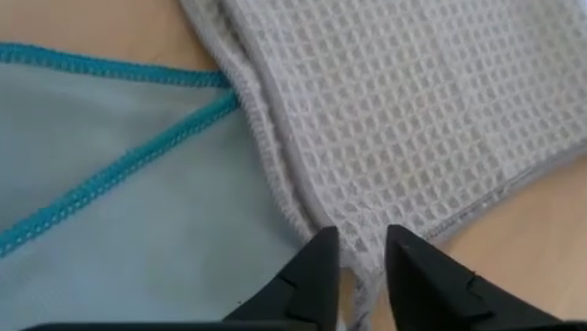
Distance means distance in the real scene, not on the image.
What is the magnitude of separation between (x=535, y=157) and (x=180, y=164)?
0.153 m

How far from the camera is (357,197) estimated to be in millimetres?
143

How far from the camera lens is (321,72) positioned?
0.505 ft

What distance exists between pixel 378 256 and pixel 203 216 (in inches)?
2.89

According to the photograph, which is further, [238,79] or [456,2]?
[456,2]

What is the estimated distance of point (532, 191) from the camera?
6.93 inches

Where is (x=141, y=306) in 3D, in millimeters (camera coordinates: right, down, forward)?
(-50, 47, 129)

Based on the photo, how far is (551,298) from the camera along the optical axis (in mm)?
164

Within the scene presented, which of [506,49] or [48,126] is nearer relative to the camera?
[48,126]

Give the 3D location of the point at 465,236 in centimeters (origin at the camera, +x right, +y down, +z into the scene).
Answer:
(7.5, 3.1, 16.2)

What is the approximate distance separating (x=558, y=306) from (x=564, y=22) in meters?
0.142

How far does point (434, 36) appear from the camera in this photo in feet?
0.566

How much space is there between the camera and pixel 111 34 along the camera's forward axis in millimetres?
151

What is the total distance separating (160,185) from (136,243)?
0.069 feet

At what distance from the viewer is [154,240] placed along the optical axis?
135 mm

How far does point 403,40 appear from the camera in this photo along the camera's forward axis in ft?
0.551

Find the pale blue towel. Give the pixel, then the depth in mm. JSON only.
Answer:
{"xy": [67, 187], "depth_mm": 134}

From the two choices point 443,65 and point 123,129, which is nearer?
point 123,129
